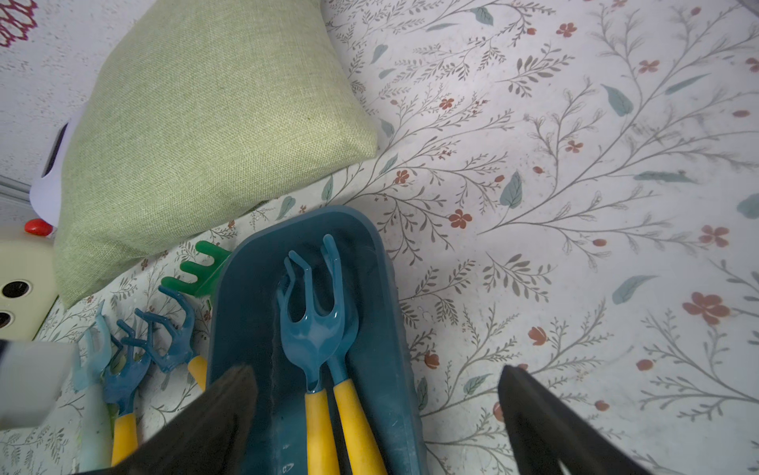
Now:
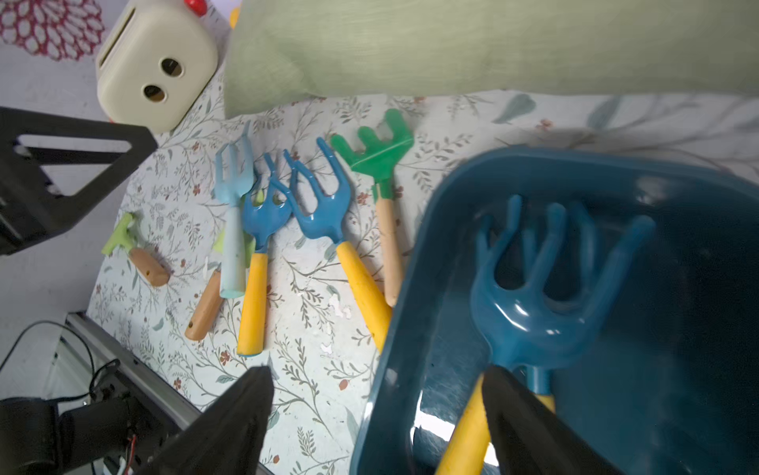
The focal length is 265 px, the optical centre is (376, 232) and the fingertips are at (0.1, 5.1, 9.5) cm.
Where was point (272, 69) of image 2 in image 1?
[91, 255]
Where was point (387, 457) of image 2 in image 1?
out of view
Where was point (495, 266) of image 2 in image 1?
[290, 308]
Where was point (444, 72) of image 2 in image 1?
[207, 210]
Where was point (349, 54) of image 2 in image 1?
[140, 224]
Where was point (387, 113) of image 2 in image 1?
[197, 246]
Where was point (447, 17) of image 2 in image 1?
[185, 184]
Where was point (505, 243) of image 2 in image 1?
[293, 289]
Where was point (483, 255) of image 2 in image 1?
[282, 305]
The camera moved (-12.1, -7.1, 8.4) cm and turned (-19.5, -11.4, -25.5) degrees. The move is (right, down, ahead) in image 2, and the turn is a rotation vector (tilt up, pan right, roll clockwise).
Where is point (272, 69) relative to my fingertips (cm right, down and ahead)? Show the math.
Match in image 1: (91, 255)
Lens distortion: small
With the camera's turn undone = (91, 255) rotated by (19.5, 11.4, 25.5) degrees = (198, 62)
Shift in x = 198 - 272 = -74 px
Pixels from centre = 198 - 376 = -178 px
Depth = (focal length * move right - pixels from centre * move ahead) / shift = (265 * (-12.1) - (-178) * 8.4) / (-74) = (-3206.5 - (-1495.2)) / (-74) = -1711.3 / (-74) = 23.1 cm
Right of the camera ~ -9.1 cm
Down from the camera ~ -13.2 cm
From the fingertips = (right, down, depth) - fingertips = (-9.1, -13.2, 23.1) - (0.1, 5.1, 9.5) = (-9.2, -18.3, 13.6) cm
Would closing now pinch that exact spot? no
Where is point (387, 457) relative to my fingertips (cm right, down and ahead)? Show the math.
Match in image 1: out of view, so can't triangulate
Estimated depth ~ 18.8 cm
Right of the camera ~ 0.8 cm
Down from the camera ~ 14.9 cm
From the fingertips = (right, down, depth) - fingertips = (0.8, 14.9, 18.8) - (0.1, 5.1, 9.5) = (0.7, 9.8, 9.3) cm
Would closing now pinch that exact spot? no
